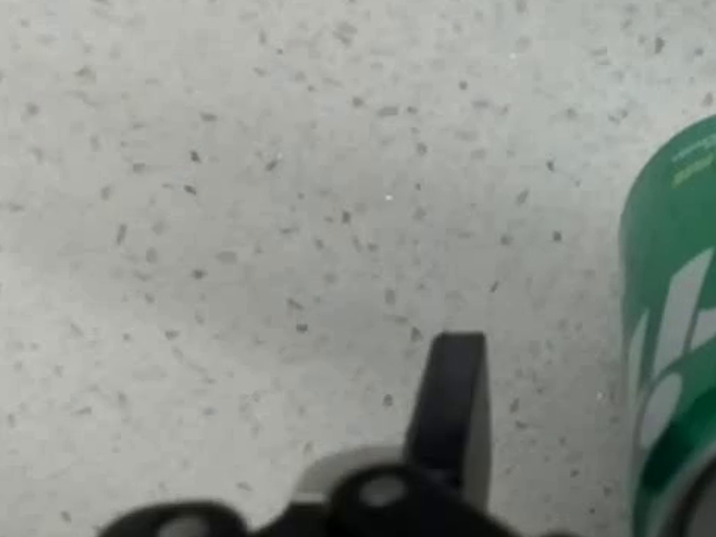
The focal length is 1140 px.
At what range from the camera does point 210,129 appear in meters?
0.24

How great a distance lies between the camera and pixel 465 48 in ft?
0.73

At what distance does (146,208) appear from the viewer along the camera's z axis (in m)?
0.25

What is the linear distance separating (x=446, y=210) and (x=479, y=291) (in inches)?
0.76

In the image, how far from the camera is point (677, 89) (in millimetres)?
216

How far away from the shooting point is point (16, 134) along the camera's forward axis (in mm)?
246

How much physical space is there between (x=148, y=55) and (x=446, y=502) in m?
0.14

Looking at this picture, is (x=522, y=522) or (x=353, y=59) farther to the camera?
(x=522, y=522)

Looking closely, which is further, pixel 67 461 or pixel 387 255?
pixel 67 461

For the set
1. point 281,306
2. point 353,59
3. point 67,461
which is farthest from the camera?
point 67,461

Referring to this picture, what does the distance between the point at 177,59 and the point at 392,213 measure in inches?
2.02

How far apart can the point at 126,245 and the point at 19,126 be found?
0.103ft

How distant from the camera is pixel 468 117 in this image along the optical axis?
227 millimetres

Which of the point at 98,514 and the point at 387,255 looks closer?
the point at 387,255

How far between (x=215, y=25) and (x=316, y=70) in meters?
0.02

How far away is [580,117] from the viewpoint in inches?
8.75

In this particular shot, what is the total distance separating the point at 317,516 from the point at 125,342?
14.6cm

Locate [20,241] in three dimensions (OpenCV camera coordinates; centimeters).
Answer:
(-6.9, -0.6, 25.6)

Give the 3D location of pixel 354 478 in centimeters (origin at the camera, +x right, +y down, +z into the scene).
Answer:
(0.0, 2.2, 12.0)

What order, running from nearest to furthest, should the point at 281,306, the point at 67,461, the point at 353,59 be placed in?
the point at 353,59 < the point at 281,306 < the point at 67,461

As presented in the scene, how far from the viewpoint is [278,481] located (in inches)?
10.61

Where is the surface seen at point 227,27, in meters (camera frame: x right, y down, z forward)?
(-0.024, -0.047, 0.229)

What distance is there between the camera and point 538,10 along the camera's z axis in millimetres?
216
